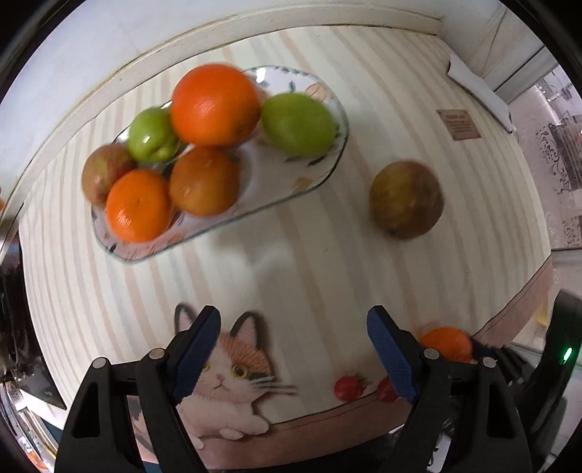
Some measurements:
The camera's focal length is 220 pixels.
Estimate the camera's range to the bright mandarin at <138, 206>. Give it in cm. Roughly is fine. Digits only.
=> 14
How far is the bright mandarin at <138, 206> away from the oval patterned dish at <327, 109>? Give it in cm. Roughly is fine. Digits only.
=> 16
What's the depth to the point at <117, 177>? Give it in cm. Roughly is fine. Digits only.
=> 14
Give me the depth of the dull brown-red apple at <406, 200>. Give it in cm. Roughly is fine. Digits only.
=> 14
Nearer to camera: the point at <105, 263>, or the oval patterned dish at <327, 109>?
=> oval patterned dish at <327, 109>
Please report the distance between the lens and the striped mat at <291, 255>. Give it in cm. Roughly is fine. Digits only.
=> 19
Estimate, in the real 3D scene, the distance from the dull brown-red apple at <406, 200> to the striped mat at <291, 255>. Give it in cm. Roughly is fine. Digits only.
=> 10
